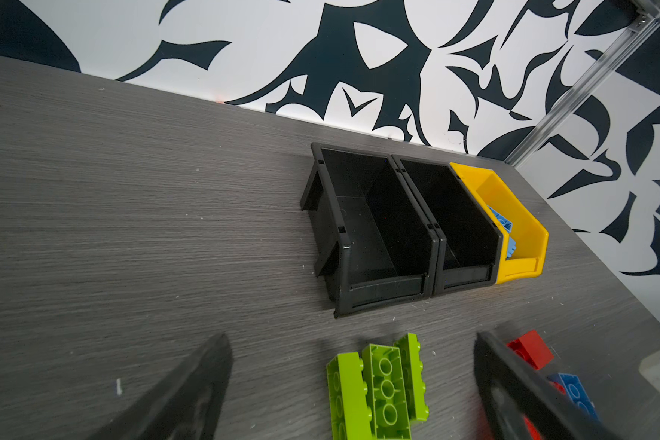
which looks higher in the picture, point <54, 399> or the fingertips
the fingertips
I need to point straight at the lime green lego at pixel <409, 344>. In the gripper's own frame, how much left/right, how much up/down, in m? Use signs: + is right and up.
(0.059, -0.128)
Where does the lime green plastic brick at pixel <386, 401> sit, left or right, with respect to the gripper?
right
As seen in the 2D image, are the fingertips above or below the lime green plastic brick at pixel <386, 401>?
above
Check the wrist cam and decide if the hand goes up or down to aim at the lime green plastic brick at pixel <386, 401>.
down
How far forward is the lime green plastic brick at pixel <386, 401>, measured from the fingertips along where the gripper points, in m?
0.056
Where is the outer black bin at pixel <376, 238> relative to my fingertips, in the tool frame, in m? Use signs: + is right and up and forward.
(0.042, -0.109, 0.236)
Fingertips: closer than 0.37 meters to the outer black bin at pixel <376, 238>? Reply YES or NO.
YES
